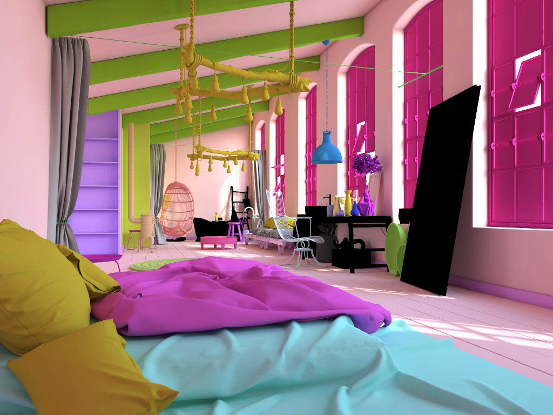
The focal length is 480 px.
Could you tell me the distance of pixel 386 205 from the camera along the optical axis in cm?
723

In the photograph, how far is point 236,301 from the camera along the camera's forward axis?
2.66 metres

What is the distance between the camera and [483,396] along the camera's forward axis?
224 centimetres

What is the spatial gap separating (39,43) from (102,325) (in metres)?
3.48

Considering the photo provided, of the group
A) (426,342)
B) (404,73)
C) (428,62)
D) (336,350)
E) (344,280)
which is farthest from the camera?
(404,73)

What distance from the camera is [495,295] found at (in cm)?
497

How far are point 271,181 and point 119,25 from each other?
8.93 meters

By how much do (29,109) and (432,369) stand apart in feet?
12.3

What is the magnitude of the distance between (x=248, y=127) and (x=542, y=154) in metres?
12.0

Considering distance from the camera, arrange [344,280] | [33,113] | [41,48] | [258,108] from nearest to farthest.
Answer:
[33,113] < [41,48] < [344,280] < [258,108]

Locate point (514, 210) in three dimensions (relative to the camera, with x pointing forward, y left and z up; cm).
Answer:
(504, -251, 3)

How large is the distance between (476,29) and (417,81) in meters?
1.48

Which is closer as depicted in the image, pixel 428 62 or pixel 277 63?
pixel 428 62

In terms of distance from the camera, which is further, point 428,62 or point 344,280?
point 428,62

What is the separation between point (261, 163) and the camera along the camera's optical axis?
14043 millimetres

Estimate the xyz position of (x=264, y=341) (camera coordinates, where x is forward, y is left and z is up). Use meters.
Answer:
(2.40, 0.06, -0.64)

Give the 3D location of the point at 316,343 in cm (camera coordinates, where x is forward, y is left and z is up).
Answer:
(240, -20, -65)

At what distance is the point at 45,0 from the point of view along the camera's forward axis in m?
4.68

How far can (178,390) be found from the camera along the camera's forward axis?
2091 millimetres

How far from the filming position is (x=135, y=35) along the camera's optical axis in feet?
20.3

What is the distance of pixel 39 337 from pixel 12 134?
2059 mm

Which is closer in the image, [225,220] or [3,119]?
[3,119]

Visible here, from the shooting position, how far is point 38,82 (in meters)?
4.45
